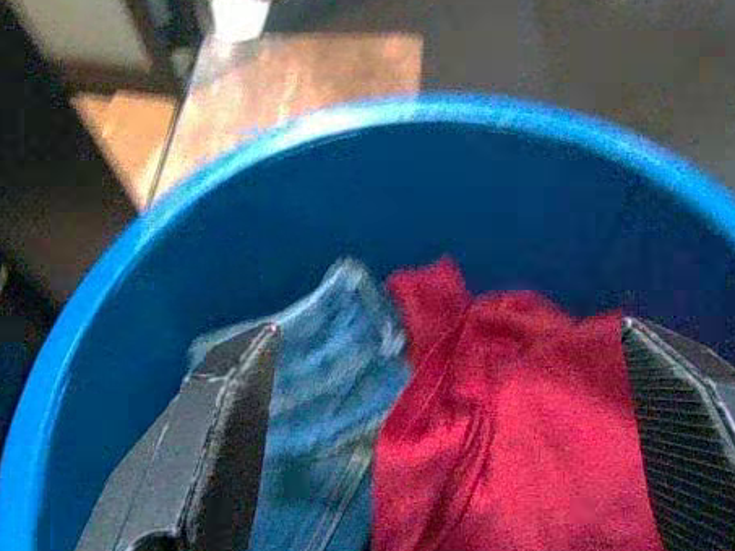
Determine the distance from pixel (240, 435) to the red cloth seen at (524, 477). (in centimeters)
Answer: Approximately 27.9 cm
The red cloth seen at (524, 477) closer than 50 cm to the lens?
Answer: Yes
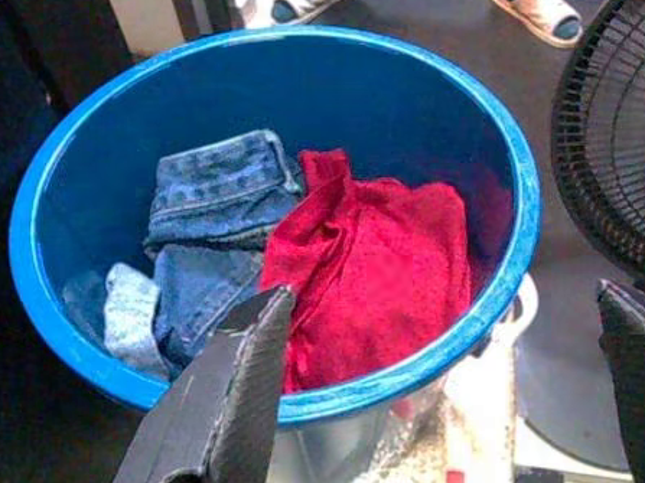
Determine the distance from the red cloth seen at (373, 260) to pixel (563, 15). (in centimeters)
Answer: Approximately 108.2 cm
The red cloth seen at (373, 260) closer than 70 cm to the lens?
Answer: Yes
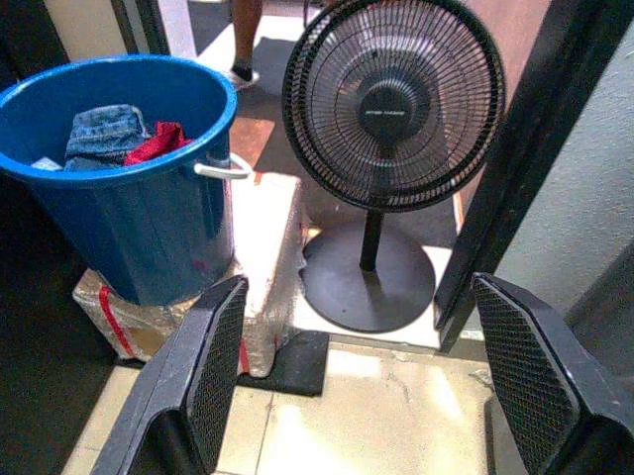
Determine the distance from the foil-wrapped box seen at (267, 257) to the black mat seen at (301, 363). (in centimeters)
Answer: Approximately 25.9 cm
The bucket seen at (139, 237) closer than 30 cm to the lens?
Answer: No
